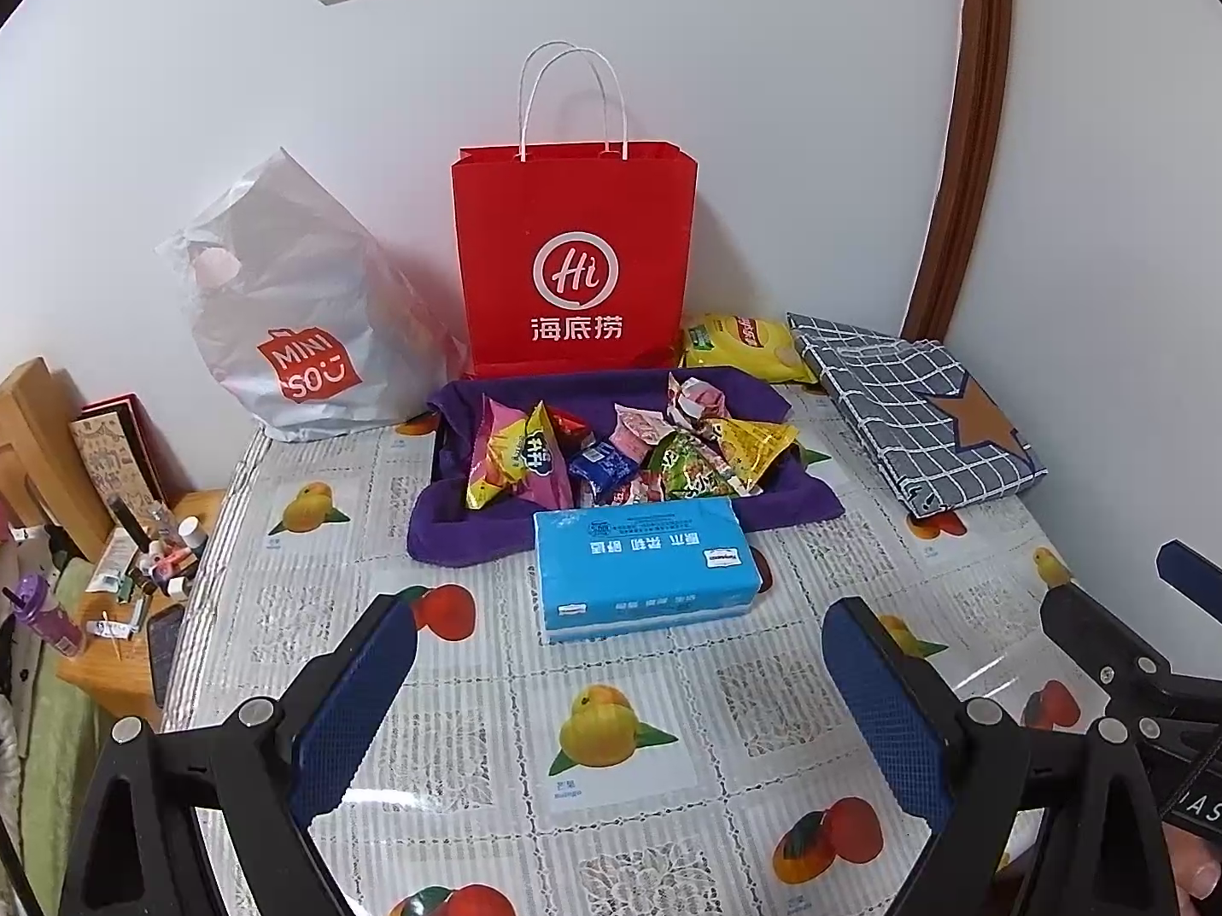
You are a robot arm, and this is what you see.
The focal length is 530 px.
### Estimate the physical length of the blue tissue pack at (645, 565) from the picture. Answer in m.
0.153 m

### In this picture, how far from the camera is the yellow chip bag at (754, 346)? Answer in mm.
630 mm

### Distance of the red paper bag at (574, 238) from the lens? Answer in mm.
472 mm

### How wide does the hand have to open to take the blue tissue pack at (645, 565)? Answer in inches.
3.6 in

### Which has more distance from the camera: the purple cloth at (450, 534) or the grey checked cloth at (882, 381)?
the grey checked cloth

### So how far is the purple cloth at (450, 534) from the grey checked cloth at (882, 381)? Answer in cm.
56.2 cm

